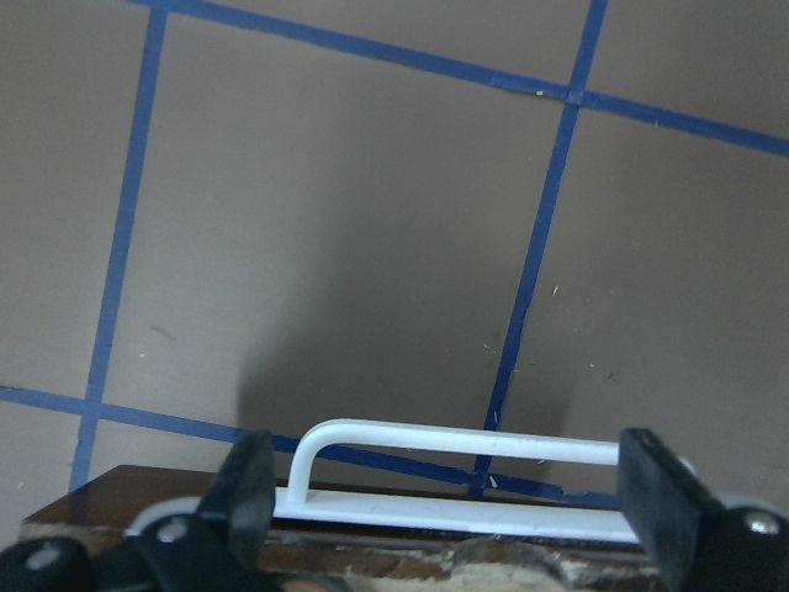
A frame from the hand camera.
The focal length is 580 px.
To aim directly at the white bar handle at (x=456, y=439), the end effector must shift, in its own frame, down.
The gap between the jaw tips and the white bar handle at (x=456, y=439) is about 67mm.
